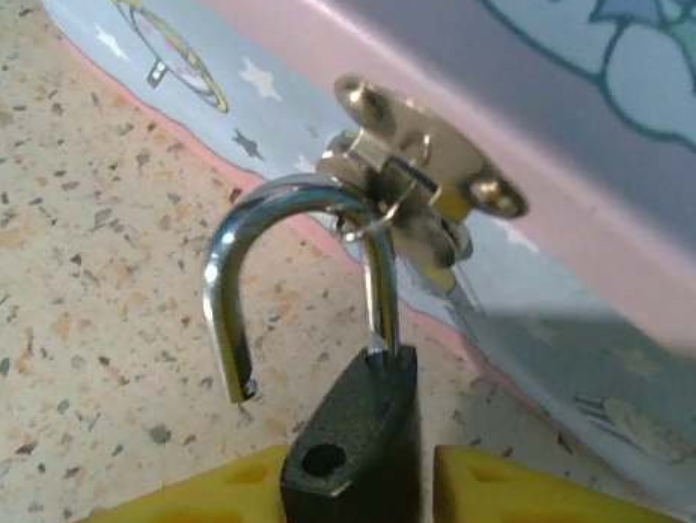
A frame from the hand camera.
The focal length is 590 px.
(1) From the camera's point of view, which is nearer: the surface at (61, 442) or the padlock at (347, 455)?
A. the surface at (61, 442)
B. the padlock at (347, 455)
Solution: B. the padlock at (347, 455)
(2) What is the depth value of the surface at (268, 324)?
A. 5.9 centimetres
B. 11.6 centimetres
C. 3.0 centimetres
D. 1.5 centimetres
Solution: B. 11.6 centimetres
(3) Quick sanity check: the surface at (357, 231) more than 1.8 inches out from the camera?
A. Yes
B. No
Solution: A. Yes
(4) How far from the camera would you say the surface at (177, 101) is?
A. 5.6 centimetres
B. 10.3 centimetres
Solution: B. 10.3 centimetres
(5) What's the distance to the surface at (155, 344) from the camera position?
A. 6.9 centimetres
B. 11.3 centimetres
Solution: B. 11.3 centimetres
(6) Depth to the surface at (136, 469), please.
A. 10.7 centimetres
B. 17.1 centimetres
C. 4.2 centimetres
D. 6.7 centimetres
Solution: A. 10.7 centimetres
